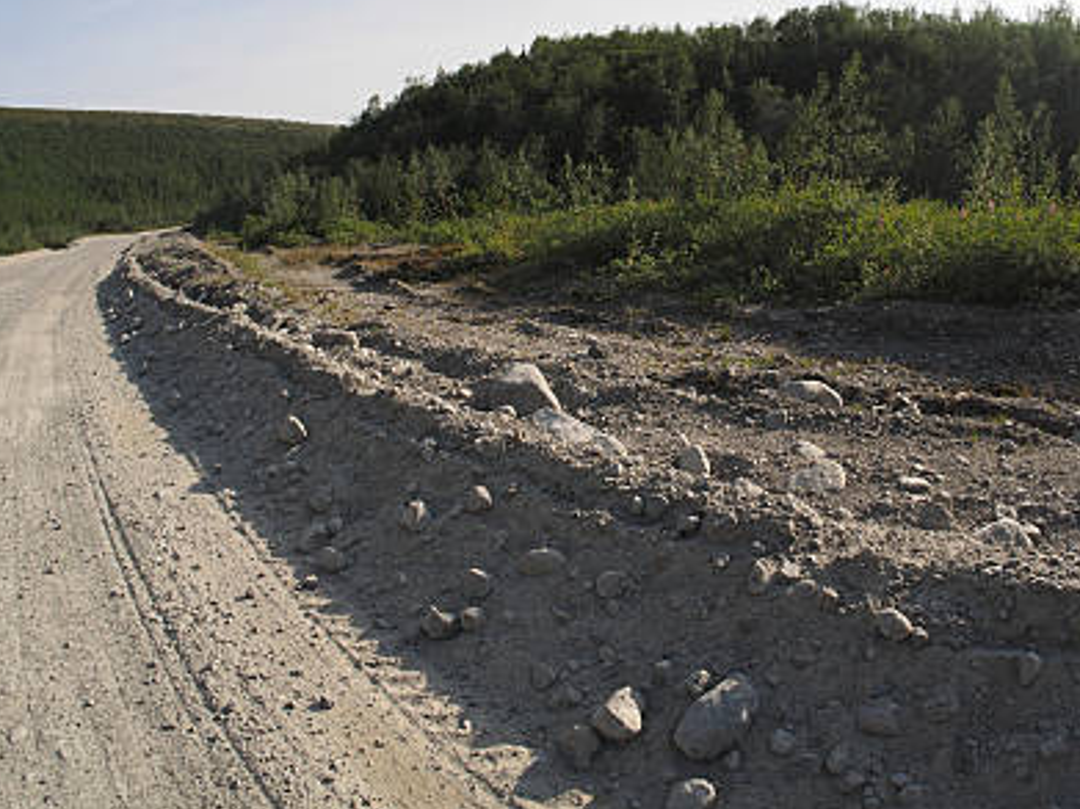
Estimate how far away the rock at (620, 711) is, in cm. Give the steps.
Opposite edges: (621, 687), (621, 744)
Actual size ≈ 17.3 cm
Apparent size = 744 - 687 = 57 px
Focal length ≈ 940 px
Distance from the camera = focal length · actual size / apparent size = 940 · 17.3 / 57 = 285.3 cm
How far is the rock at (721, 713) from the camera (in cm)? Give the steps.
Opposite edges: (682, 755), (753, 684)
Actual size ≈ 29.7 cm
Apparent size = √((753 - 682)² + (755 - 684)²) = 100 px
Distance from the camera = focal length · actual size / apparent size = 940 · 29.7 / 100 = 279.2 cm
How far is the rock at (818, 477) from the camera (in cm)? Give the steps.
Opposite edges: (790, 482), (846, 474)
Actual size ≈ 24.5 cm
Apparent size = √((846 - 790)² + (482 - 474)²) = 57 px
Distance from the camera = focal length · actual size / apparent size = 940 · 24.5 / 57 = 404.0 cm
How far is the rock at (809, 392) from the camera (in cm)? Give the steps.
Opposite edges: (782, 387), (843, 400)
Actual size ≈ 34.1 cm
Apparent size = √((843 - 782)² + (400 - 387)²) = 62 px
Distance from the camera = focal length · actual size / apparent size = 940 · 34.1 / 62 = 517.0 cm
